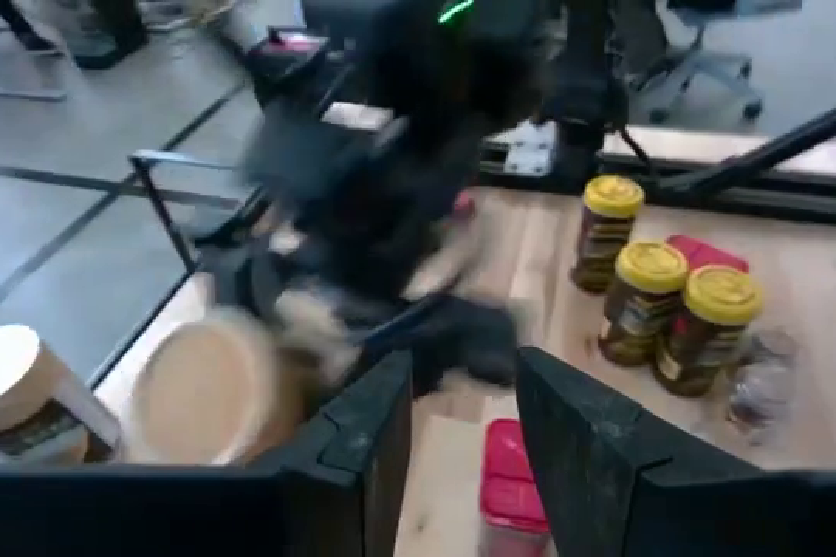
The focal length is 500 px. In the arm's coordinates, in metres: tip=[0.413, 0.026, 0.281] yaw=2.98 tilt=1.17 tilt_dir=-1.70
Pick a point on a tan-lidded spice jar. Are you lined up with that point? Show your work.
Tan-lidded spice jar: at (650, 265)
Spot straight below the gripper: below the image
Error right in the image ~ 0.145 m
Error up in the image ~ 0.213 m
Image right, in the arm's axes = (cos(yaw), sin(yaw)) = (cos(2.98), sin(2.98)) = (-0.987, 0.161)
Image up, in the arm's axes = (-sin(yaw), cos(yaw)) = (-0.161, -0.987)
Move = error right * image right + error up * image up = 0.145 * (-0.987, 0.161) + 0.213 * (-0.161, -0.987) = (-0.177, -0.187) m
Target = tip + move = (0.413, 0.026) + (-0.177, -0.187) = (0.236, -0.161) m
Distance to move = sqrt((-0.177)**2 + (-0.187)**2) = 0.257 m
Lined up (within 0.02 m)? 0.257 >= 0.02, so no
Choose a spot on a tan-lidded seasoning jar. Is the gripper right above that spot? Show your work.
Tan-lidded seasoning jar: at (722, 294)
Spot straight below the gripper: below the image
Error right in the image ~ 0.183 m
Error up in the image ~ 0.180 m
Image right, in the arm's axes = (cos(yaw), sin(yaw)) = (cos(2.98), sin(2.98)) = (-0.987, 0.161)
Image up, in the arm's axes = (-sin(yaw), cos(yaw)) = (-0.161, -0.987)
Move = error right * image right + error up * image up = 0.183 * (-0.987, 0.161) + 0.180 * (-0.161, -0.987) = (-0.210, -0.148) m
Target = tip + move = (0.413, 0.026) + (-0.210, -0.148) = (0.203, -0.122) m
Distance to move = sqrt((-0.210)**2 + (-0.148)**2) = 0.257 m
Lined up (within 0.02 m)? 0.257 >= 0.02, so no
